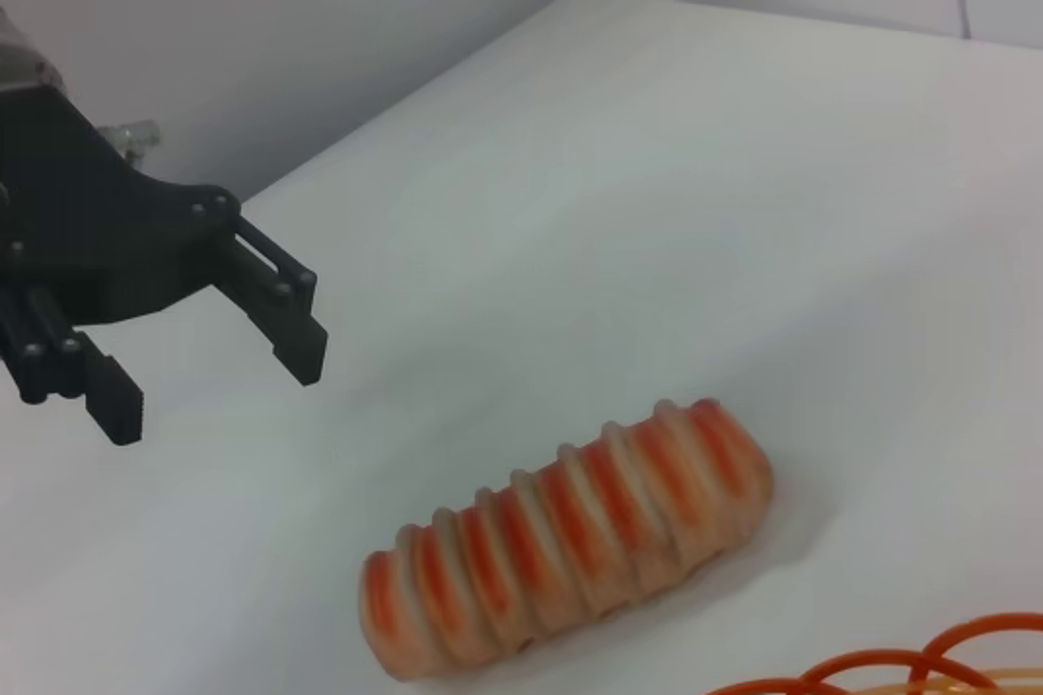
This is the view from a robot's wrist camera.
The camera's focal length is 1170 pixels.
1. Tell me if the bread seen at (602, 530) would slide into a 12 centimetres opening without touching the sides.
Yes.
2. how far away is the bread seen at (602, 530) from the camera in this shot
I'd say 0.377 metres.
